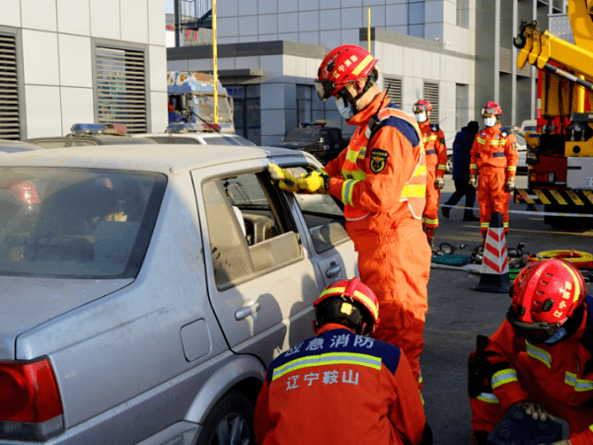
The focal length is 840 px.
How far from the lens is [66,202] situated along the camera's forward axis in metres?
3.46

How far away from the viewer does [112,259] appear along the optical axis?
316 centimetres

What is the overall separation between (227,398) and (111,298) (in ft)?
2.41

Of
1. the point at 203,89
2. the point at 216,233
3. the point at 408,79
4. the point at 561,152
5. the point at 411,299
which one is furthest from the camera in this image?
the point at 408,79

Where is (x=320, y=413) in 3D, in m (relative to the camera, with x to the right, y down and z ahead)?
(0.08, 0.68, 2.97)

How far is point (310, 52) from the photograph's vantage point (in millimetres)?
33263

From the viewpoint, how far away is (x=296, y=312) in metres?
4.07

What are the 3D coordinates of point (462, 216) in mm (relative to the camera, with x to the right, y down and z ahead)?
(3116, -109, 15686)

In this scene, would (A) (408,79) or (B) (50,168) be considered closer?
(B) (50,168)

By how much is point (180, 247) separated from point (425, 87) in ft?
119

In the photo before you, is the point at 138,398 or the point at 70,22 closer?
the point at 138,398

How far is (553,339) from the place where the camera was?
3504 millimetres

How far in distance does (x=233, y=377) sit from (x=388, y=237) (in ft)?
4.75

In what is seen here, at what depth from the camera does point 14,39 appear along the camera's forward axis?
52.9 feet

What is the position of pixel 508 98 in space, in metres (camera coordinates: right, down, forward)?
(11.38, -6.66, 44.95)

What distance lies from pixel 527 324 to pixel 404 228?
3.81 ft

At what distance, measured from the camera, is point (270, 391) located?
3.13 m

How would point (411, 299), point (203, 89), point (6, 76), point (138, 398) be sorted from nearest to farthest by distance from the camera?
point (138, 398) → point (411, 299) → point (6, 76) → point (203, 89)

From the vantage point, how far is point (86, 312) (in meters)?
2.75

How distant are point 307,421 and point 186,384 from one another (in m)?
0.47

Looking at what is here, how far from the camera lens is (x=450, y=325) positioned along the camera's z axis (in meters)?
7.24

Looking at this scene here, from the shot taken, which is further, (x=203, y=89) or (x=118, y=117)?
(x=203, y=89)

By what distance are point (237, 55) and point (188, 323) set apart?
99.1 feet
